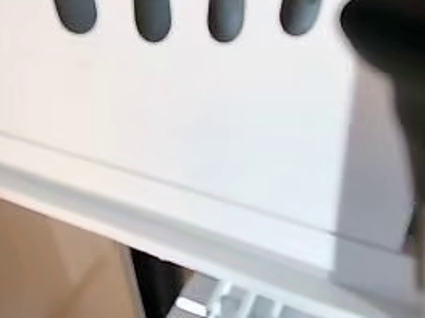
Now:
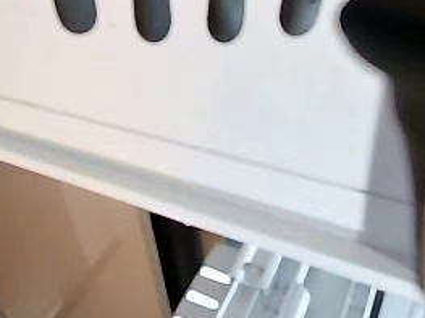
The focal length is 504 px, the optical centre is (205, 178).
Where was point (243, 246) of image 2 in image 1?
[218, 281]
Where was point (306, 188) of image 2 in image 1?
[279, 227]
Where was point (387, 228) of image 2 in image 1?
[356, 269]
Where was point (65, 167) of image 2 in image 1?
[42, 199]
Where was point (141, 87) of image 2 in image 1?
[118, 125]
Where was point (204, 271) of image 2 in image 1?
[181, 302]
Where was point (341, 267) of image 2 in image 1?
[314, 307]
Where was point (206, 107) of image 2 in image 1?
[181, 146]
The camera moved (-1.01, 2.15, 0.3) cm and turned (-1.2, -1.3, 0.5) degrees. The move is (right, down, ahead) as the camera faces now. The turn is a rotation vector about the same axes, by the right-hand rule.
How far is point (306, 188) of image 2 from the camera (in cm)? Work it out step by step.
Match in image 1: (279, 227)
Lens distortion: small
Corrected for the turn = (279, 227) rotated by (1.2, 1.3, -0.5) degrees = (291, 216)
Shift in y = 216 − 188 = 28 px
Pixels from centre = 216 − 178 = 38 px
Depth = (focal length × move down − pixels from centre × move ahead) / shift = (504 × 2.15 − 38 × 0.3) / 28 = (1083.6 − 11.4) / 28 = 1072.2 / 28 = 38.3 cm
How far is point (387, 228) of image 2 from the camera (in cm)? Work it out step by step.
Match in image 1: (356, 269)
Lens distortion: small
Corrected for the turn = (356, 269) rotated by (1.2, 1.3, -0.5) degrees = (369, 257)
Shift in y = 257 − 228 = 29 px
Pixels from centre = 257 − 178 = 79 px
Depth = (focal length × move down − pixels from centre × move ahead) / shift = (504 × 2.15 − 79 × 0.3) / 29 = (1083.6 − 23.7) / 29 = 1059.9 / 29 = 36.5 cm
